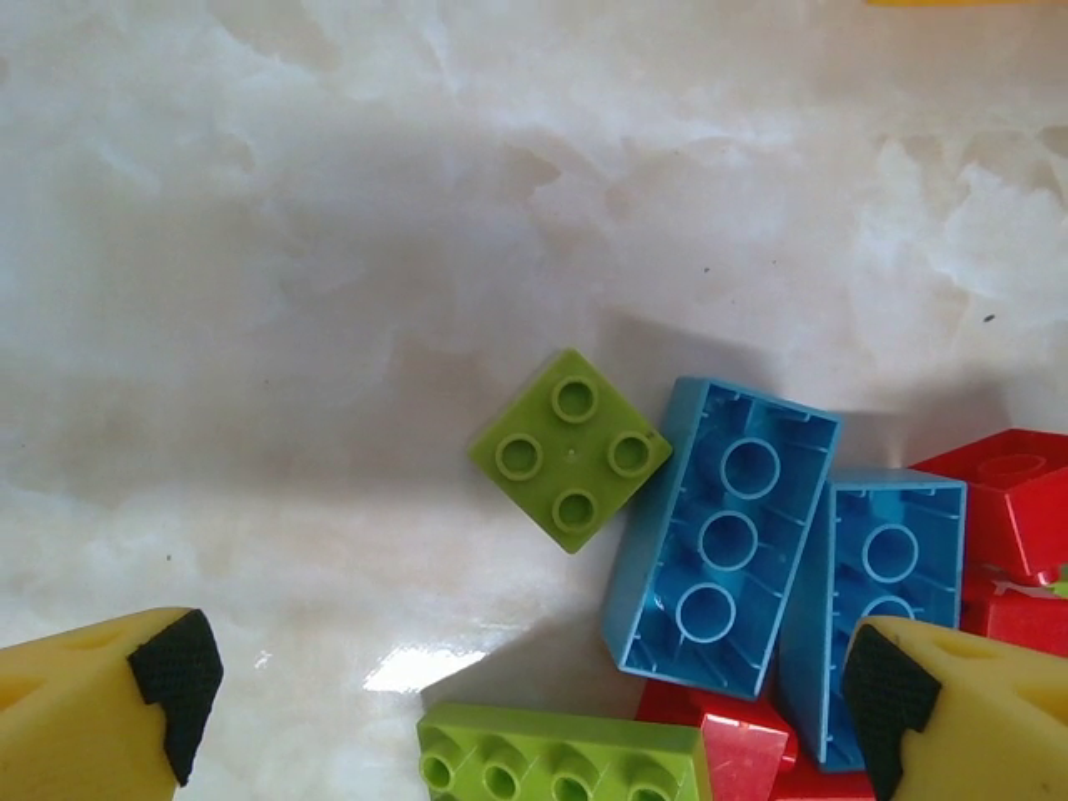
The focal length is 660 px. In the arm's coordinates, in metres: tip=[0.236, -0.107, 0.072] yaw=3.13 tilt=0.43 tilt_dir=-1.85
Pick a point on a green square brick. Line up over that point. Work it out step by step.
Green square brick: pixel (569, 451)
Spot straight below the gripper: (496, 540)
Gap right in the picture ≈ 0.014 m
Gap up in the picture ≈ 0.023 m
Picture right, in the arm's axes = (cos(yaw), sin(yaw)) = (cos(3.13), sin(3.13)) = (-1.000, 0.012)
Picture up, in the arm's axes = (-sin(yaw), cos(yaw)) = (-0.012, -1.000)
Move = gap right * picture right + gap up * picture up = 0.014 * (-1.000, 0.012) + 0.023 * (-0.012, -1.000) = (-0.014, -0.023) m
New position = tip + move = (0.236, -0.107) + (-0.014, -0.023) = (0.222, -0.130) m
Distance to move = sqrt((-0.014)^2 + (-0.023)^2) = 0.027 m
Lined up already (within 0.02 m)? 0.027 >= 0.02, so no
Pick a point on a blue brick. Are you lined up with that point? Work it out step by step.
Blue brick: pixel (710, 551)
Spot straight below the gripper: (496, 540)
Gap right in the picture ≈ 0.044 m
Gap up in the picture ≈ 0.002 m
Picture right, in the arm's axes = (cos(yaw), sin(yaw)) = (cos(3.13), sin(3.13)) = (-1.000, 0.012)
Picture up, in the arm's axes = (-sin(yaw), cos(yaw)) = (-0.012, -1.000)
Move = gap right * picture right + gap up * picture up = 0.044 * (-1.000, 0.012) + 0.002 * (-0.012, -1.000) = (-0.044, -0.001) m
New position = tip + move = (0.236, -0.107) + (-0.044, -0.001) = (0.192, -0.108) m
Distance to move = sqrt((-0.044)^2 + (-0.001)^2) = 0.044 m
Lined up (within 0.02 m)? 0.044 >= 0.02, so no
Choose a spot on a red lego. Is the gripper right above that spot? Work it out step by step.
Red lego: pixel (1013, 471)
Spot straight below the gripper: (496, 540)
Gap right in the picture ≈ 0.115 m
Gap up in the picture ≈ 0.017 m
Picture right, in the arm's axes = (cos(yaw), sin(yaw)) = (cos(3.13), sin(3.13)) = (-1.000, 0.012)
Picture up, in the arm's axes = (-sin(yaw), cos(yaw)) = (-0.012, -1.000)
Move = gap right * picture right + gap up * picture up = 0.115 * (-1.000, 0.012) + 0.017 * (-0.012, -1.000) = (-0.115, -0.016) m
New position = tip + move = (0.236, -0.107) + (-0.115, -0.016) = (0.121, -0.123) m
Distance to move = sqrt((-0.115)^2 + (-0.016)^2) = 0.116 m
Lined up (within 0.02 m)? 0.116 >= 0.02, so no
